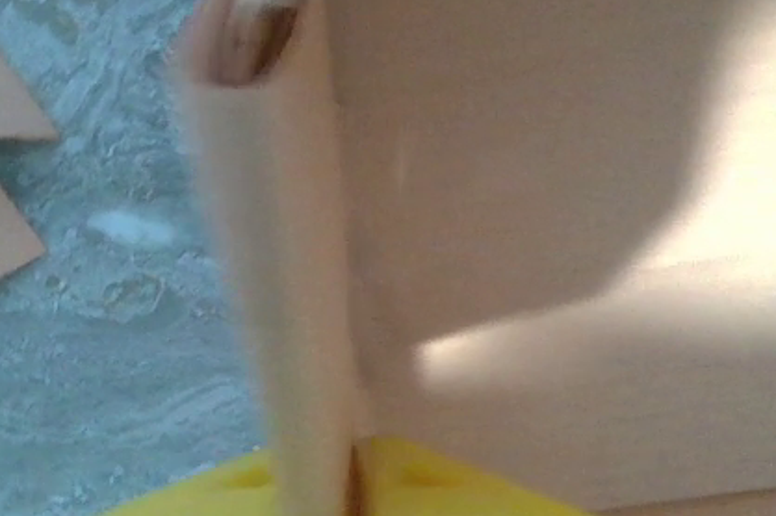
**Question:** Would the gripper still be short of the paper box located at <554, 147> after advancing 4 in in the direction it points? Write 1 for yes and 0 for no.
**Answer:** 0

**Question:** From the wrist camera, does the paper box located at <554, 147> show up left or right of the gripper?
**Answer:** right

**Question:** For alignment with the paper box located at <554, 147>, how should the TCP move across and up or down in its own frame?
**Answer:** 1.5 in right / 1.1 in up

